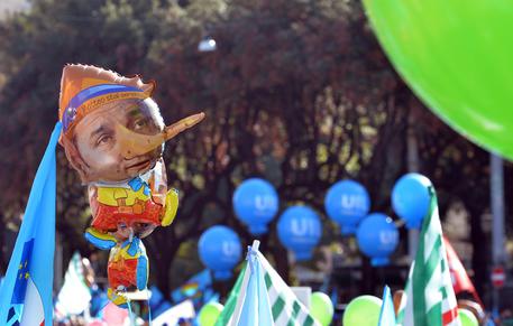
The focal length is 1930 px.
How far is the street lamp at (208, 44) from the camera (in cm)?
3450.1
